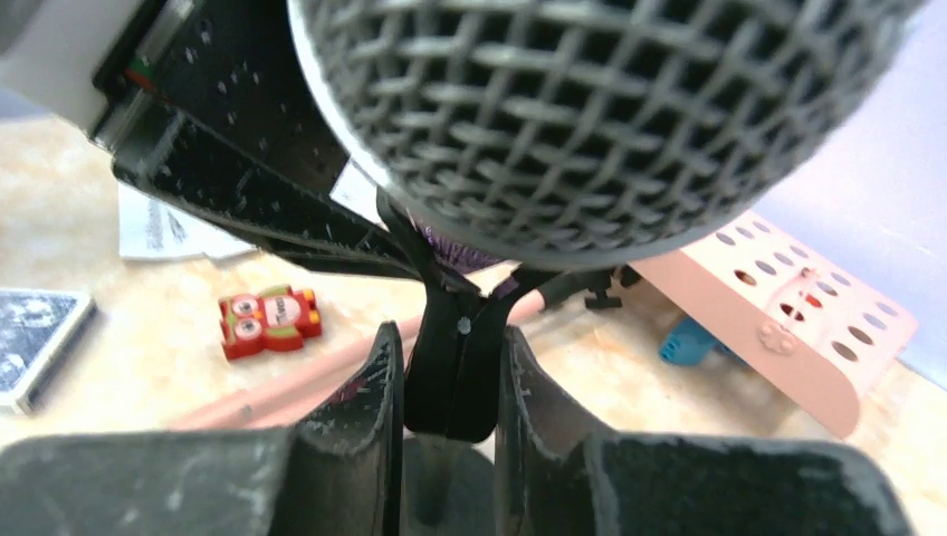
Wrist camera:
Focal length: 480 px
**Question:** Is my hand over to the left of the red owl toy seen at column 268, row 322? Reply YES or NO.
**Answer:** NO

**Question:** left or right: which way does the red owl toy seen at column 268, row 322 go to reach the blue toy seen at column 684, row 341?
**Answer:** Right

**Question:** After a forward step of 53 mm, would the gripper's fingertips sit short of the blue toy seen at column 684, row 341? Reply YES or NO.
**Answer:** YES

